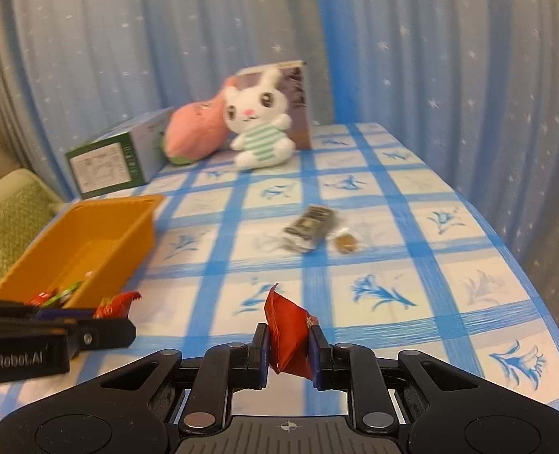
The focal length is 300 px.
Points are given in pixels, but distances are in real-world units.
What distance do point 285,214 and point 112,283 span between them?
24.6 centimetres

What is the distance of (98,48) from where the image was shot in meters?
0.814

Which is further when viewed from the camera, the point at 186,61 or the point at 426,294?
the point at 186,61

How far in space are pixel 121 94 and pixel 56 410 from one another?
1.111 meters

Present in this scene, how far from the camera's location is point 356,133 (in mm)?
699

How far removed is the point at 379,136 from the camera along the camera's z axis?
665 millimetres

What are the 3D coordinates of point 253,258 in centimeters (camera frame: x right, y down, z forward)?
(-3.0, 3.7, 35.9)

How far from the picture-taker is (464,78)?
0.590m

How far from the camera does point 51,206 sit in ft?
3.759

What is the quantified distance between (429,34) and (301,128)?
0.431 metres

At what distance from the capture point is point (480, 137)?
0.646 m

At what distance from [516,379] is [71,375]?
0.428 meters

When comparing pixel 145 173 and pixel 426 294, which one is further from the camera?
pixel 145 173

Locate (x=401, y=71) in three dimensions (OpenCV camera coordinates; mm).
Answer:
(305, -408, 665)

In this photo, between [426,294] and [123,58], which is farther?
[123,58]

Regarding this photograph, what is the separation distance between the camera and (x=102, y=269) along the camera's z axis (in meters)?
0.289

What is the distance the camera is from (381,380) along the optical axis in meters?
0.068
